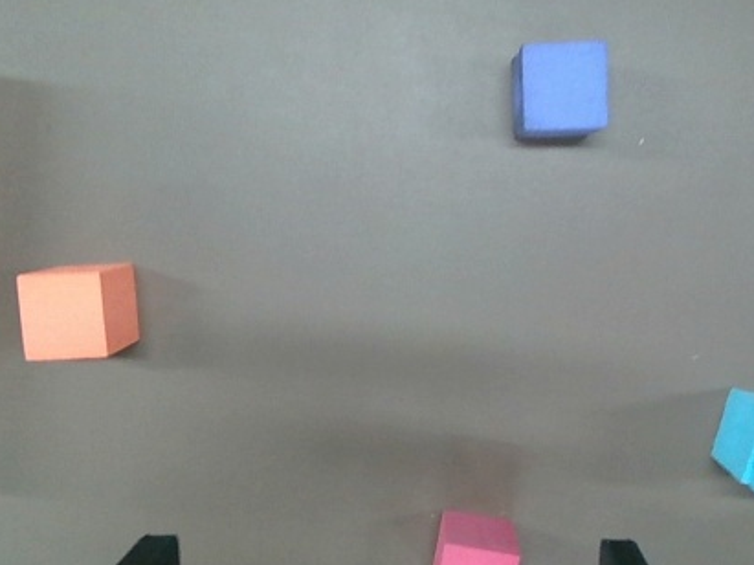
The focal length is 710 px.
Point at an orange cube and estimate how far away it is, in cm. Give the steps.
Location: (77, 310)
Endpoints: (75, 267), (81, 358)
Span in the image = √((81 - 75)² + (358 - 267)²) = 91 px
Physical span ≈ 6.6 cm
Distance from the camera = focal length · physical span / span in the image = 710 · 6.6 / 91 = 51.5 cm
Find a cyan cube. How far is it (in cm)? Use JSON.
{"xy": [751, 415], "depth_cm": 54.0}
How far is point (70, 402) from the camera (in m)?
0.580
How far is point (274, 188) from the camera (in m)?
0.558
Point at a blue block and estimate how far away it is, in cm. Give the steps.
Location: (560, 77)
Endpoints: (559, 42), (563, 137)
Span in the image = √((563 - 559)² + (137 - 42)²) = 95 px
Physical span ≈ 6.5 cm
Distance from the camera = focal length · physical span / span in the image = 710 · 6.5 / 95 = 48.6 cm
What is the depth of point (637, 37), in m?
0.545
